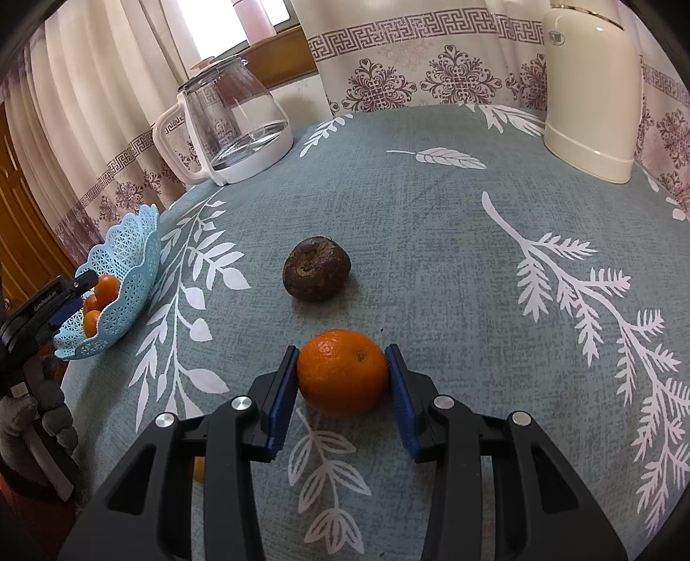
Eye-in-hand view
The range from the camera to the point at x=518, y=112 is 268 mm.
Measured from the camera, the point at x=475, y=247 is 150 mm away.
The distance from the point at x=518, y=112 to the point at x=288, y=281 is 404 mm.
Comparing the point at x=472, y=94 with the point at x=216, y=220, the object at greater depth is the point at x=472, y=94.
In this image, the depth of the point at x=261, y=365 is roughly 145 mm.
